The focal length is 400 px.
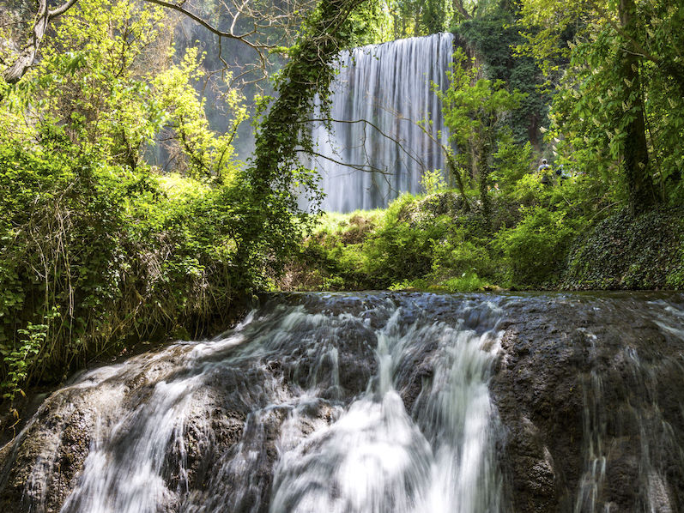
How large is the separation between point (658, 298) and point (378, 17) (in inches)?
278

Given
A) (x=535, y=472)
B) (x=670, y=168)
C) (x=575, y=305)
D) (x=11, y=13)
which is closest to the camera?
(x=535, y=472)

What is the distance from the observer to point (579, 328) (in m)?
3.32

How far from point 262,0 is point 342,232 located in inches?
329

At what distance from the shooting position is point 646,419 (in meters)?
2.62

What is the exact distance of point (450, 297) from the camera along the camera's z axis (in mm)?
4963

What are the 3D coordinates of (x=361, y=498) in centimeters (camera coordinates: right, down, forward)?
(15, 169, 279)

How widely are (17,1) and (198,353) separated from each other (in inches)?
695

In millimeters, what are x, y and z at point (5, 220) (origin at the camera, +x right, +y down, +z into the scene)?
(-3080, -337, 3966)

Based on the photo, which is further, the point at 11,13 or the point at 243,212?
the point at 11,13

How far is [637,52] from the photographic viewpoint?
235 inches

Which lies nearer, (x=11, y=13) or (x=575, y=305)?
(x=575, y=305)

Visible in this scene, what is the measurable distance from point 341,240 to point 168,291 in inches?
355

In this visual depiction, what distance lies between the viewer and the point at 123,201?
15.0 feet

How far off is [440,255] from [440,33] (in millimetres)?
14943

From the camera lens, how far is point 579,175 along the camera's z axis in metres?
8.77

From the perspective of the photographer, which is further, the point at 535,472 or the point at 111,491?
the point at 111,491

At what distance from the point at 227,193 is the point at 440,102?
603 inches

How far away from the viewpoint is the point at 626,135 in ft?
19.5

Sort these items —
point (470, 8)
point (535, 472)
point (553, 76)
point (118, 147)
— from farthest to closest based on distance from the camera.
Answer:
point (470, 8) > point (553, 76) > point (118, 147) > point (535, 472)

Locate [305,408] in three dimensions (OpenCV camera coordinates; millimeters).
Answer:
(-312, 1333, 3554)

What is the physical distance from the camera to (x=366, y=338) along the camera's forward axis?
4.38 metres

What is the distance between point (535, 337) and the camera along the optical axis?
3.37 meters
